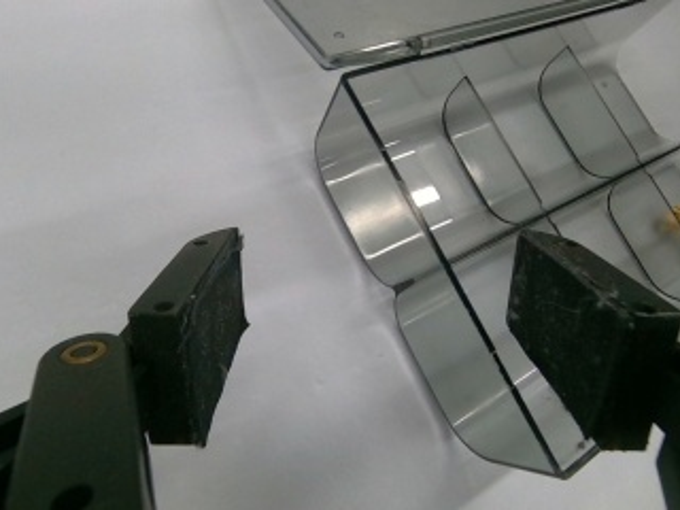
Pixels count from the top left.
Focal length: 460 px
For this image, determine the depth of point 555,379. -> 9 centimeters
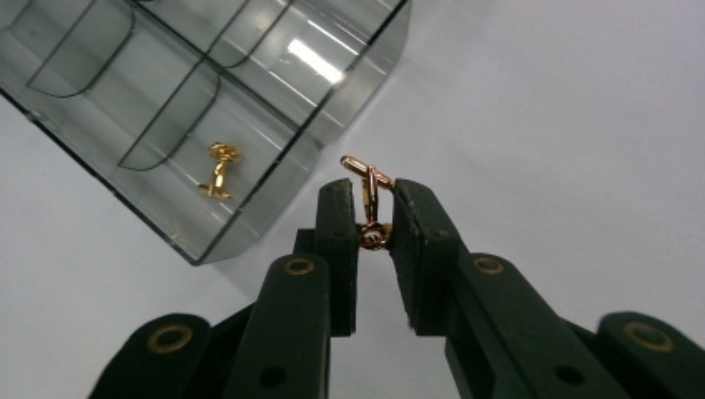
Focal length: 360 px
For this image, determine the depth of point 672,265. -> 15 centimeters
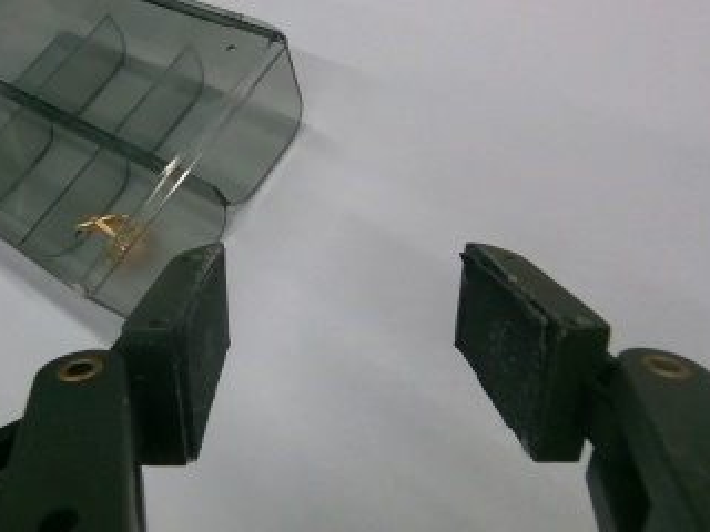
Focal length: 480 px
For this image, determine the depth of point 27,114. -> 25 centimeters
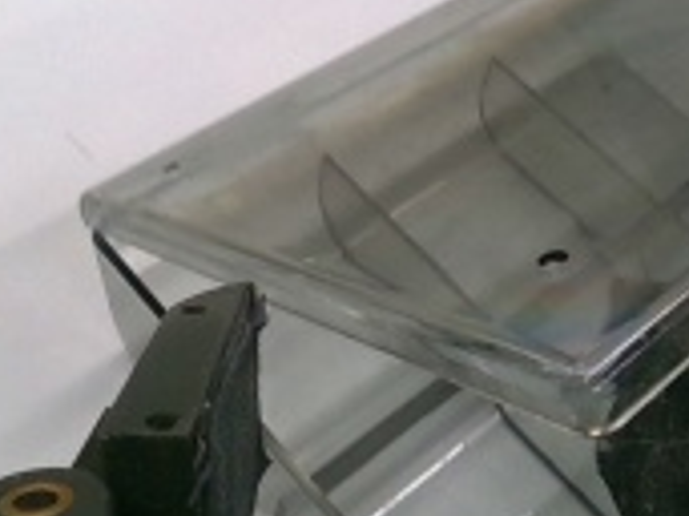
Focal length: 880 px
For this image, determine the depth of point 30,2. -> 26 centimeters
